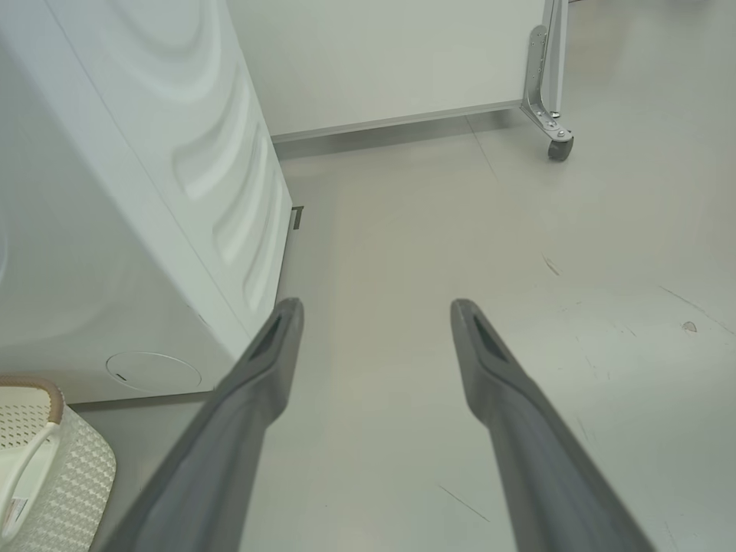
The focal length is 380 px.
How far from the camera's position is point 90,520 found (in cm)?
40.6

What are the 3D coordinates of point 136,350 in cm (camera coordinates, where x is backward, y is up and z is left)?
(-43.8, -9.0, 28.0)

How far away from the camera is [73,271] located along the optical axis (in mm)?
346

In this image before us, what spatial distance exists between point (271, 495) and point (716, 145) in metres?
1.15

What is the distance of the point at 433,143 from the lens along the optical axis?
3.559 feet

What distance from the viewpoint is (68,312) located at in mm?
384

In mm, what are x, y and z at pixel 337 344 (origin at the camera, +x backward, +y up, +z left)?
(-596, -111, 51)

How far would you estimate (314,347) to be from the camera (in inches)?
23.58

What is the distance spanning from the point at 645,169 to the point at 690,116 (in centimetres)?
32.7

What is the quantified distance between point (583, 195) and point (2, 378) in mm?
1002

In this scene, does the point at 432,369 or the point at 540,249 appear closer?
the point at 432,369

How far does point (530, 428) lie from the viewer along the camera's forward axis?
0.07 meters

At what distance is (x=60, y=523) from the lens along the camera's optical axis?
363mm

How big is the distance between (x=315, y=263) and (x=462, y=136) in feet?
2.02

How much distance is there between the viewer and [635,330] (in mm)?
531

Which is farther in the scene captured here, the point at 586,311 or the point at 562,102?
the point at 562,102

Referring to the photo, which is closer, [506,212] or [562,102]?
[506,212]
